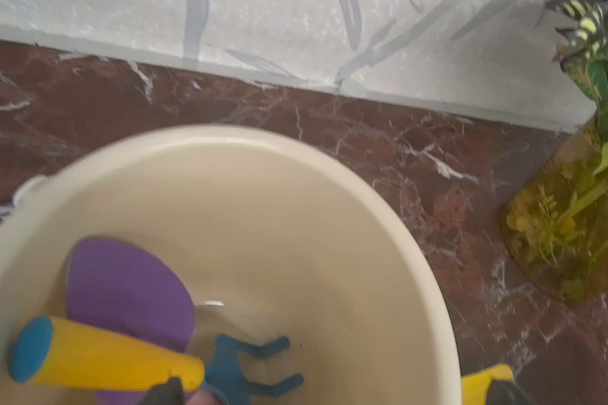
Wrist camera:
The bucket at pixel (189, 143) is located 164 millimetres from the end effector's fingertips.
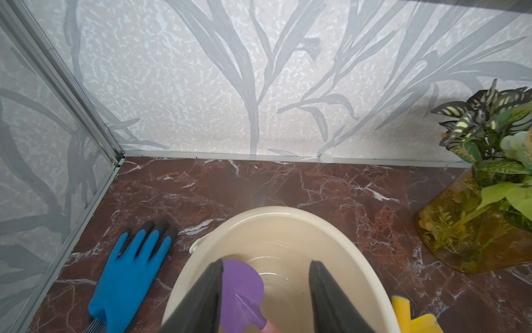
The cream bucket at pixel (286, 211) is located 143 millimetres from the end effector's fingertips.
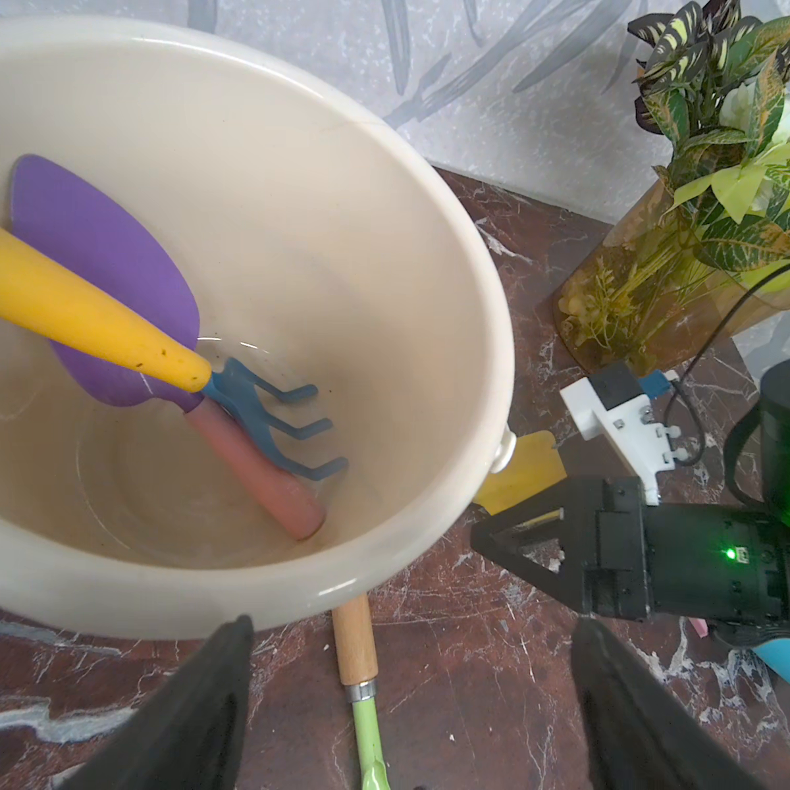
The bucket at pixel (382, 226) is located 191 millimetres from the end effector's fingertips.
